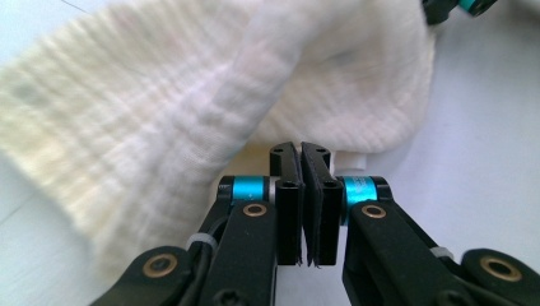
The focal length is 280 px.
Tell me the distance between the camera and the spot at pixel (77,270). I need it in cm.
12 centimetres
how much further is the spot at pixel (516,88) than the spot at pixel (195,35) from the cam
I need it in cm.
3 centimetres
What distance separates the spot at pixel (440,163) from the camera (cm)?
17 centimetres
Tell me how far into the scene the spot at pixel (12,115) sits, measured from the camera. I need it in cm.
15 centimetres
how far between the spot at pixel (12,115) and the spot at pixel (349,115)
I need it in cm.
18 centimetres
